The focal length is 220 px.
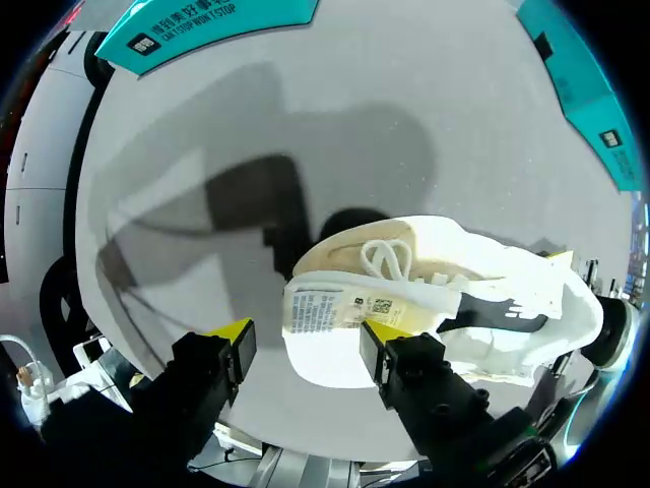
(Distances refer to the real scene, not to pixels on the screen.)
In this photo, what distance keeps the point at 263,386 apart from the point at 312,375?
129 mm

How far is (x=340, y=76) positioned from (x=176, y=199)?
228 millimetres

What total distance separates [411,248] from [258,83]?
231mm

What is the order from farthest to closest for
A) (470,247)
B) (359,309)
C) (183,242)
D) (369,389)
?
(183,242), (369,389), (470,247), (359,309)

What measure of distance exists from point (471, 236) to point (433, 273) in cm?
5.2

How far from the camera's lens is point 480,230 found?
160 millimetres

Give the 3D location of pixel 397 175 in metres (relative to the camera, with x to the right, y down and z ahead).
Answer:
(0.069, -0.059, 0.170)

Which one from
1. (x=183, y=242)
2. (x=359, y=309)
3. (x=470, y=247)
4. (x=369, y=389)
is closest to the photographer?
(x=359, y=309)

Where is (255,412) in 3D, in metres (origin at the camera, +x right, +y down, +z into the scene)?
(-0.089, 0.242, 0.228)

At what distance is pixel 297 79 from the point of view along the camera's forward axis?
17.4 cm

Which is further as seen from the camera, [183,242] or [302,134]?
[183,242]

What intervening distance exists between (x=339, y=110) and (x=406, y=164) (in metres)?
0.079

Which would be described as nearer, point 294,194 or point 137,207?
point 294,194

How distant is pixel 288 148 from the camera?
184mm

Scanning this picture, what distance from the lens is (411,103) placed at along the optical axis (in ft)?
0.519

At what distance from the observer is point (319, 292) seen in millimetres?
120

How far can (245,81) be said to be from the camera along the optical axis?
0.183 metres

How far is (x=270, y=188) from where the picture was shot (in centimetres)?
19.1

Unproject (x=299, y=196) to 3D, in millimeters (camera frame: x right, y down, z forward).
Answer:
(-17, -41, 187)

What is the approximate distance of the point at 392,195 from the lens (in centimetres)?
17.3

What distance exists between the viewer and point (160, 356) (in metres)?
0.252

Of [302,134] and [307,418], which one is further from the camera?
[307,418]

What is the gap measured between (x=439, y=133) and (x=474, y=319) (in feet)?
0.611
